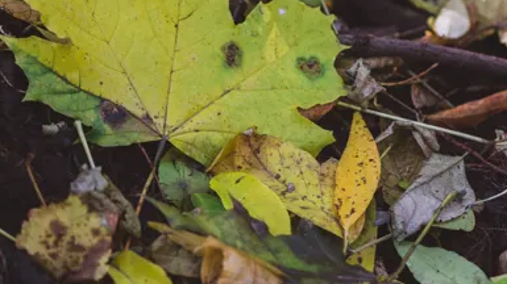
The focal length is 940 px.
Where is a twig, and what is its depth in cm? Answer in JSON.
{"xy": [453, 58], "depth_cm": 40.7}
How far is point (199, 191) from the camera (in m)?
0.35
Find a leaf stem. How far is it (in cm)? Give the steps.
Position in the image: (415, 122)
Edges: (337, 103), (491, 142)
Span in the image = √((491 - 337)² + (142 - 103)²) = 159 px
Real span ≈ 6.5 cm
Depth = focal length × real span / span in the image = 940 × 6.5 / 159 = 38.4 cm
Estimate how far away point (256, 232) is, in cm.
31.6
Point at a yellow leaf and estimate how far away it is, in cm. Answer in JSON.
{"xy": [170, 47], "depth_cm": 35.9}
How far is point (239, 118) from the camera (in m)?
0.36
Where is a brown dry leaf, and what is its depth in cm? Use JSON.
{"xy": [224, 266], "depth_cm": 30.5}
